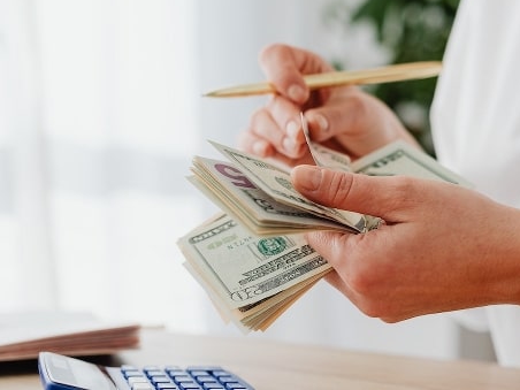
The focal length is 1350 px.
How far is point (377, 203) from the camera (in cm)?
65.8
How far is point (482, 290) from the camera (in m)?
0.668
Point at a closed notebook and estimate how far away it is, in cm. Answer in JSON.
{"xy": [12, 337], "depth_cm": 77.2}
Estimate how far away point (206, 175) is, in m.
0.678
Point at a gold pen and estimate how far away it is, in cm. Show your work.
Position in the image: (343, 79)
Endpoints: (205, 93), (442, 66)
Size in the image = √((442 − 205)² + (93 − 66)²) = 239 px
True size ≈ 14.8 cm
Distance = focal length × true size ÷ size in the image = 1350 × 14.8 ÷ 239 = 83.6 cm
